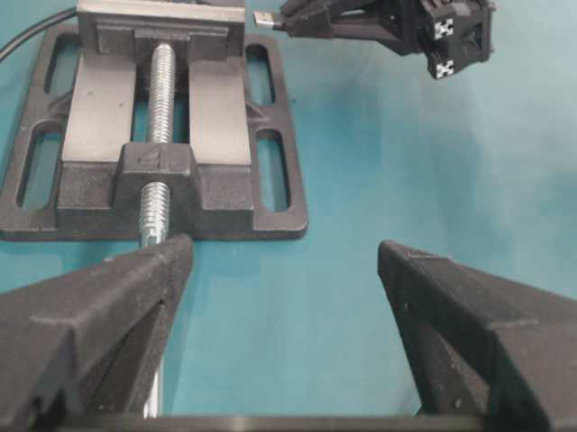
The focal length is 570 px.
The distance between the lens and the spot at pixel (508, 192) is 14.7 in.
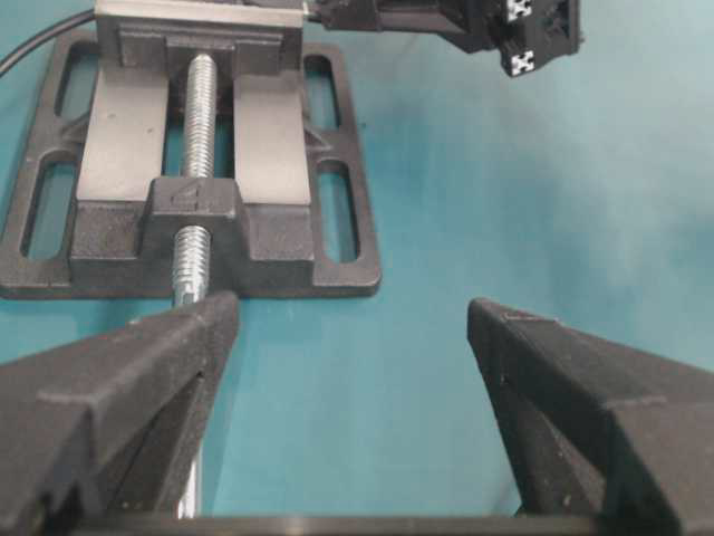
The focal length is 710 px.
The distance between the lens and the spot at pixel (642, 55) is 19.4 in.
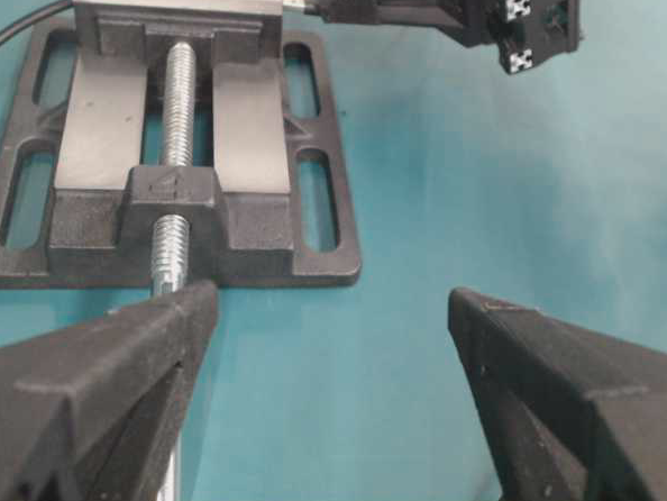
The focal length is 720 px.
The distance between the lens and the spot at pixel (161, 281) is 10.0 in.
